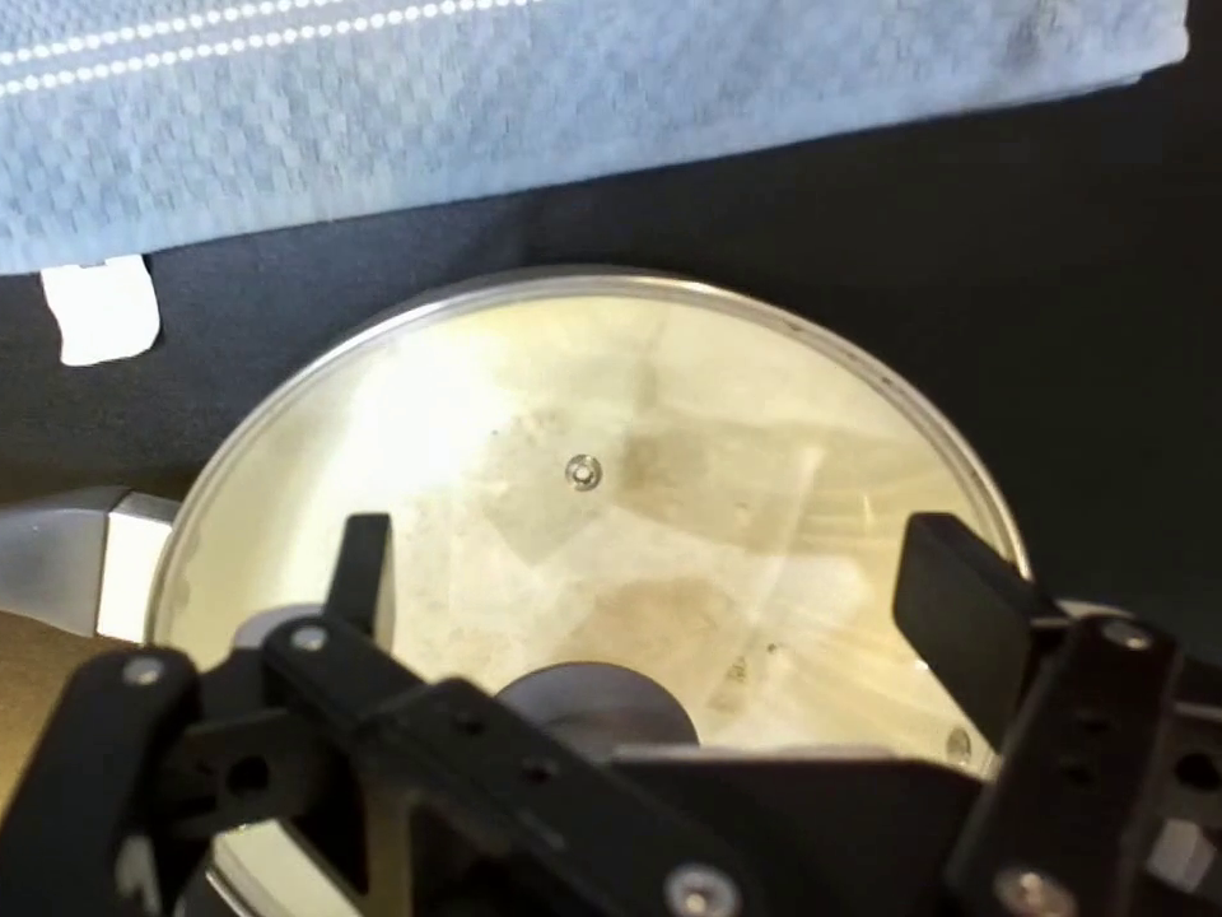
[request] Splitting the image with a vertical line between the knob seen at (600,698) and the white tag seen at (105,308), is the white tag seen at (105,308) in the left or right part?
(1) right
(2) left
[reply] (2) left
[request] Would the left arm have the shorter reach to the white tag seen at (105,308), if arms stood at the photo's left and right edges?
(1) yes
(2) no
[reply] (1) yes
